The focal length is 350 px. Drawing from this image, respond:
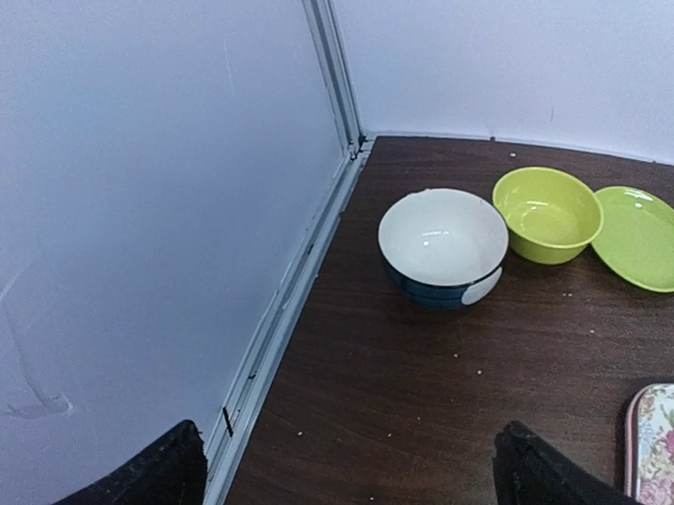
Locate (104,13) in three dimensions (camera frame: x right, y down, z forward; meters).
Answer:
(-0.157, -0.163, 0.154)

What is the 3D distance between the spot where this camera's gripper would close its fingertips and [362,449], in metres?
0.18

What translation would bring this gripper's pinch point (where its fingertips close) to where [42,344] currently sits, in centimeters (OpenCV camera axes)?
(-18.2, -0.4, 6.1)

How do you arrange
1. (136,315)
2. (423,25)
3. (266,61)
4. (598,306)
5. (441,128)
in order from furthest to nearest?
(441,128)
(423,25)
(266,61)
(598,306)
(136,315)

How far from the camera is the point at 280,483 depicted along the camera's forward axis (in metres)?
0.24

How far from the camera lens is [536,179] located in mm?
333

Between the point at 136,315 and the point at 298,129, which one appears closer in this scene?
the point at 136,315

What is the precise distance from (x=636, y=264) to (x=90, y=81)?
489 millimetres

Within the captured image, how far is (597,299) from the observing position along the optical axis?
27.8 centimetres

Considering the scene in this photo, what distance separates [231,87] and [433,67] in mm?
292

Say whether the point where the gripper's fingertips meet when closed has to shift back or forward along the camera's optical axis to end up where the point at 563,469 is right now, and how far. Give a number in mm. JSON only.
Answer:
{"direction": "back", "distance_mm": 32}

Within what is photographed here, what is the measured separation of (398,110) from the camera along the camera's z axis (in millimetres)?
510

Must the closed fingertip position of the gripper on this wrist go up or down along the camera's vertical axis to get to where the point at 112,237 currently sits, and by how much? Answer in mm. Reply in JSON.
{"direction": "up", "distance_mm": 70}

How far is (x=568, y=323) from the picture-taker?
0.898 feet

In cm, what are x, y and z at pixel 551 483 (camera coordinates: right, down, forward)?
(4.7, 5.1, 6.1)

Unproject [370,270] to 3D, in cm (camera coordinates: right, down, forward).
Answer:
(2.5, 0.8, 36.0)

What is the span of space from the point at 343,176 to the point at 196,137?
271 millimetres

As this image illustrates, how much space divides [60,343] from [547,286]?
15.50 inches

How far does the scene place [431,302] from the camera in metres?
0.28

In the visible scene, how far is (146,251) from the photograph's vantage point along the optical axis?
23.2 cm

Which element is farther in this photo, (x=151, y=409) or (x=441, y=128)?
(x=441, y=128)

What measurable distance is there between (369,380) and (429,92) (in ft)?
1.33

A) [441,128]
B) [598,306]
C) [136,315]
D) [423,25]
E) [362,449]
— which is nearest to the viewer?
[136,315]

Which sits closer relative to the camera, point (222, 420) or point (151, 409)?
point (151, 409)

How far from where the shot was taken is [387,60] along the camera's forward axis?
0.45m

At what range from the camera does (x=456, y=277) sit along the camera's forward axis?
319 millimetres

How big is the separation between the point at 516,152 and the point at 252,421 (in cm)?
45.8
